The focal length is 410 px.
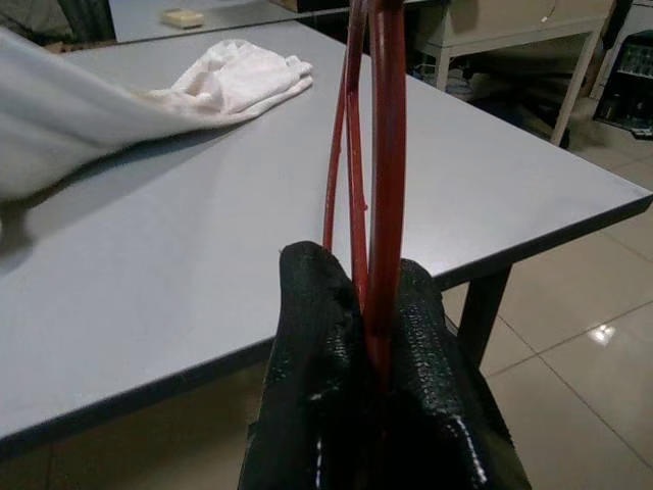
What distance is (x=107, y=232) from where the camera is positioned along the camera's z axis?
0.948 feet

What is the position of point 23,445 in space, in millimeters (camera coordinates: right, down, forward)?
(-129, 89, 180)

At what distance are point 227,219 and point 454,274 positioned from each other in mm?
160

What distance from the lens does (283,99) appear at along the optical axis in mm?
472

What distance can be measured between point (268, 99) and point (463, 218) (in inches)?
10.65

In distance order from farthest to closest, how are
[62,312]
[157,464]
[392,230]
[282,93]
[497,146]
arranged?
[157,464]
[282,93]
[497,146]
[62,312]
[392,230]

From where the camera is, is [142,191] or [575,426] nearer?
[142,191]

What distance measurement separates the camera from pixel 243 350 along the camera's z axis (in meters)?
0.210

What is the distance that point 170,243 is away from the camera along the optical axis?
279mm

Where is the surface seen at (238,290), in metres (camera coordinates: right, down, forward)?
(-0.050, 0.030, 0.243)

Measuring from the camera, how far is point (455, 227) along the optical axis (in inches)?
11.13

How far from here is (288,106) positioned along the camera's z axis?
0.463m

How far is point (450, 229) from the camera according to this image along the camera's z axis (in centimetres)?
28.2

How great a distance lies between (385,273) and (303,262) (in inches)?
0.82

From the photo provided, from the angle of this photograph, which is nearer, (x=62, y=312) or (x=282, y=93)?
(x=62, y=312)

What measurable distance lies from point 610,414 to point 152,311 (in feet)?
3.352

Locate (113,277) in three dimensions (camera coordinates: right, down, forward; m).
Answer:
(-0.129, 0.023, 0.256)

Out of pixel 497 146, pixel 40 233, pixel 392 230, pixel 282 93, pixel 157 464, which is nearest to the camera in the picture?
pixel 392 230

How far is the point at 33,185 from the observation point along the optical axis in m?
0.306

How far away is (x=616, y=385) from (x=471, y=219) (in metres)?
0.921

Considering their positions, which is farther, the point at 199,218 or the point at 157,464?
the point at 157,464

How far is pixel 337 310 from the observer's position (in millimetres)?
65
